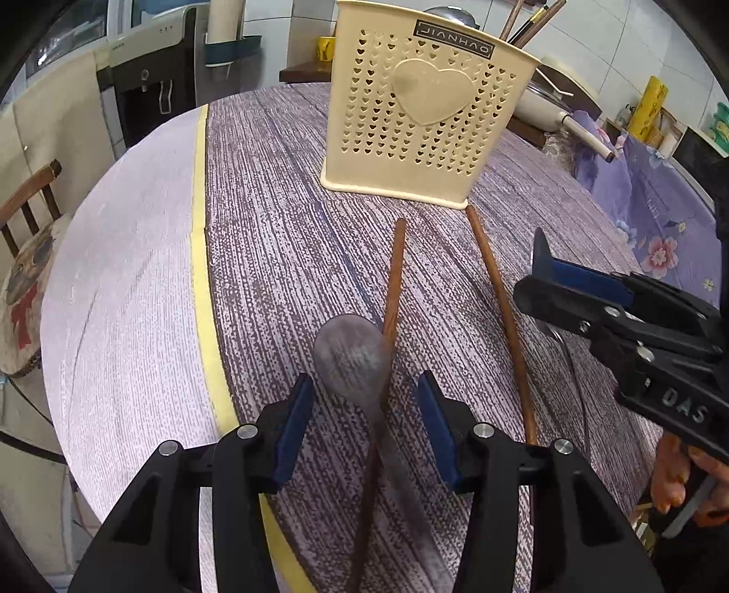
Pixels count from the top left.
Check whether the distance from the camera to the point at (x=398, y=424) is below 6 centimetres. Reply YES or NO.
NO.
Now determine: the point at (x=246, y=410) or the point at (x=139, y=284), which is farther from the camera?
point at (x=139, y=284)
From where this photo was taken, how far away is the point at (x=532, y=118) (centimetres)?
55.3
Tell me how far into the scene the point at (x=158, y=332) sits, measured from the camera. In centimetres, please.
12.5
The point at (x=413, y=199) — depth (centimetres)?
22.2
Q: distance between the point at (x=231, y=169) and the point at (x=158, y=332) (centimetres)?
16.8
